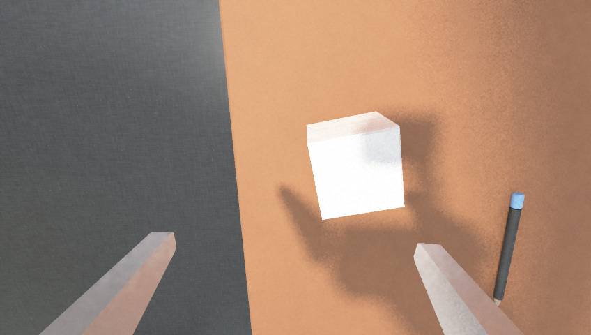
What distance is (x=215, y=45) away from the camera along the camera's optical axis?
737 mm

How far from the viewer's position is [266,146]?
0.186 metres

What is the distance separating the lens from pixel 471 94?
0.553ft

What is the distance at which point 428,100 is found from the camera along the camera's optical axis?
0.561ft

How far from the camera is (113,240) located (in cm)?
100.4

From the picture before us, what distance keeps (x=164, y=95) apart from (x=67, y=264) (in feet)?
2.809

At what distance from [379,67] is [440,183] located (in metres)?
0.098

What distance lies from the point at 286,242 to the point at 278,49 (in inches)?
5.82

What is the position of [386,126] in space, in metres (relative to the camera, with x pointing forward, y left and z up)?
(0.135, -0.048, 0.021)

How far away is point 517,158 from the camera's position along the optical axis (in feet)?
0.603

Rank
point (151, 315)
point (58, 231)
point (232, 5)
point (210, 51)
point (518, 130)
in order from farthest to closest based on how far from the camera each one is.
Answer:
point (151, 315) > point (58, 231) > point (210, 51) > point (518, 130) > point (232, 5)

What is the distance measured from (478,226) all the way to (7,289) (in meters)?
1.743

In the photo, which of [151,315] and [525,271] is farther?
[151,315]

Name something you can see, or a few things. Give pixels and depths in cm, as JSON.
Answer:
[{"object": "cube", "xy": [356, 165], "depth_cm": 13.8}, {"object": "pen", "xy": [508, 246], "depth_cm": 20.4}]

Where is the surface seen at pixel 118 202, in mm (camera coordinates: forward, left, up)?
(939, 646, -126)

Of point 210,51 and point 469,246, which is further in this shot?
point 210,51

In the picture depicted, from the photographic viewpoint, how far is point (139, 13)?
0.713 metres

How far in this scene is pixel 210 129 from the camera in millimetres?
828
